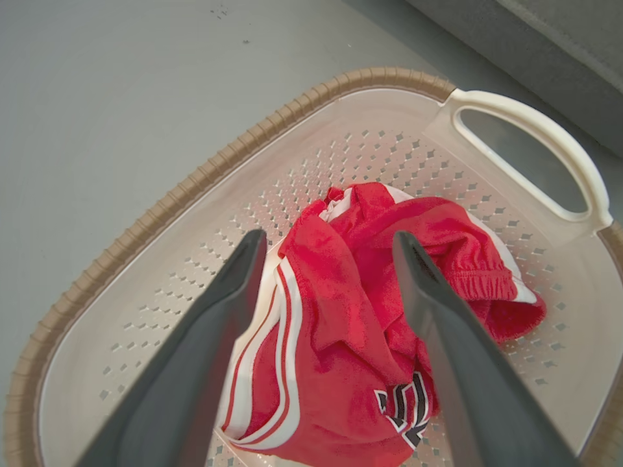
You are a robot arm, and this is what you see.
1. Give me the range from the camera to the surface at (8, 292).
12.4 in, roughly.
2. is the surface at (13, 158) nearer to camera compared to the surface at (410, 163)
no
3. Distance between the surface at (60, 274) and the surface at (13, 158) please
Around 6.1 in.
4. Taking depth into account, what's the distance between the surface at (410, 163) and the surface at (273, 192)?
~4.4 in
